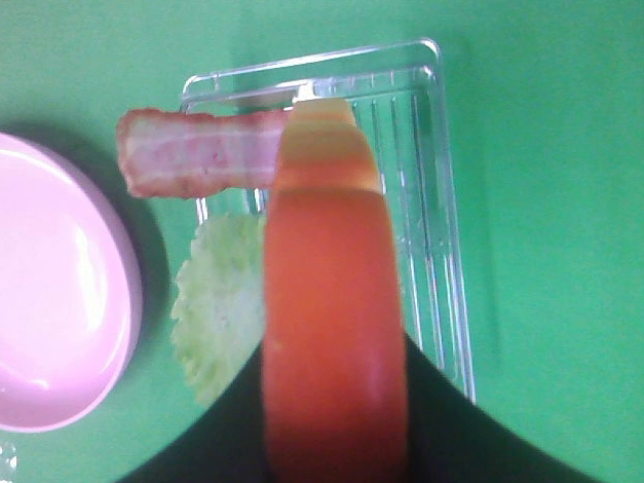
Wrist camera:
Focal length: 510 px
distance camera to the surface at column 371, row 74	290 mm
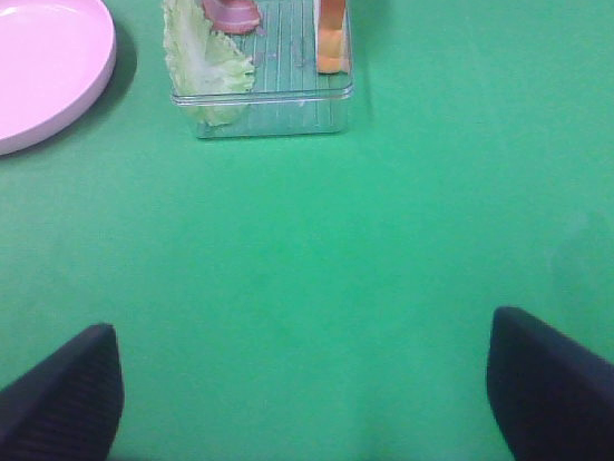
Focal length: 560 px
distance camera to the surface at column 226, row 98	400 mm
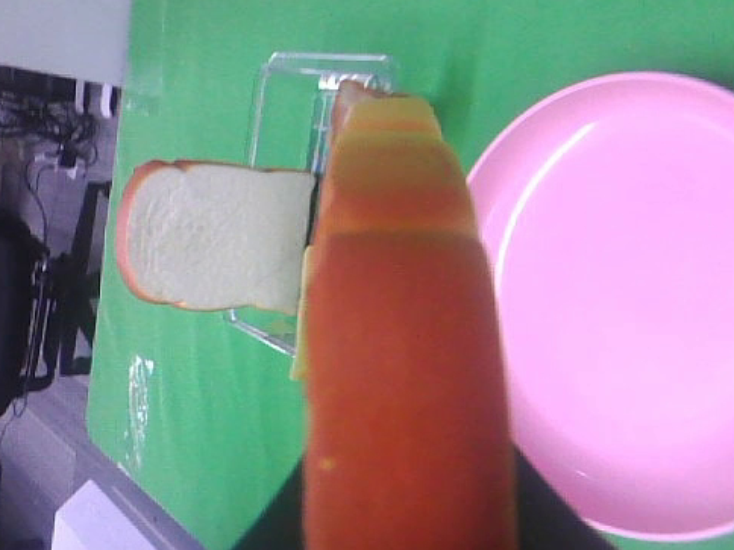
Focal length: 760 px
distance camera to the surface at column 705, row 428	336 mm
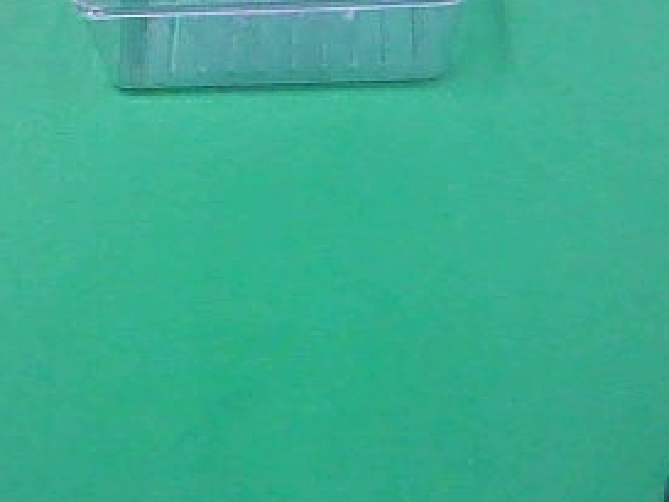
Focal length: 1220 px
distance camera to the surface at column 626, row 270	390 mm
